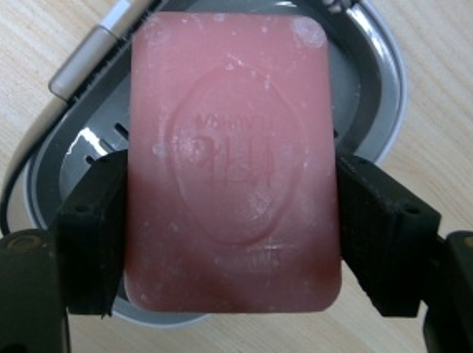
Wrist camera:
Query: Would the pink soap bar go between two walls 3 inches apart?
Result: Yes.
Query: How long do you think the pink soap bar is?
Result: 3 inches.
